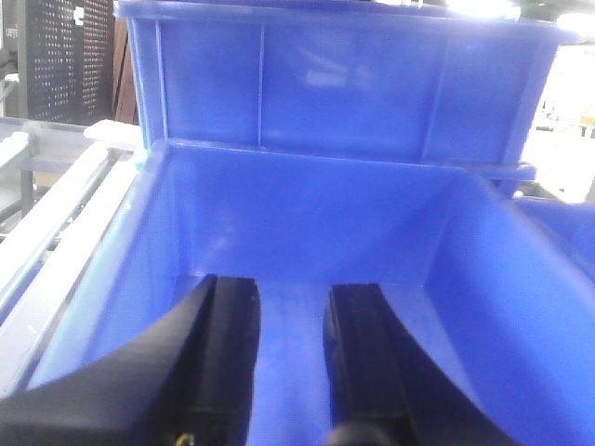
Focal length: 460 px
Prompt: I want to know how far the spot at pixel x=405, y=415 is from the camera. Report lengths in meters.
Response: Around 0.070m

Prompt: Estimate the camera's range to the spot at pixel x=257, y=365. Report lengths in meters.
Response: Around 0.449m

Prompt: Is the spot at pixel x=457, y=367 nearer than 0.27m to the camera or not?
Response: No

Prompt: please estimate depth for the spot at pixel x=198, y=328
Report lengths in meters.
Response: Around 0.092m

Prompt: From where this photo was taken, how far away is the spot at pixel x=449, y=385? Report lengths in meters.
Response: Around 0.080m

